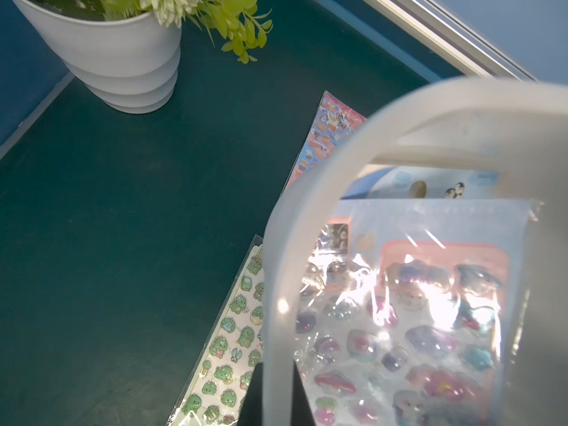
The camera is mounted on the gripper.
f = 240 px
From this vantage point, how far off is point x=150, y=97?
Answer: 24.9 cm
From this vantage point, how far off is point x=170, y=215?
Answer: 25.3 cm
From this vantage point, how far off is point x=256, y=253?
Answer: 26.6 cm
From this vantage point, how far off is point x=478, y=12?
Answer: 33.9 cm
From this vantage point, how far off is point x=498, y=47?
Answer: 34.7 cm
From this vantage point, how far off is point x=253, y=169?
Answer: 29.2 cm
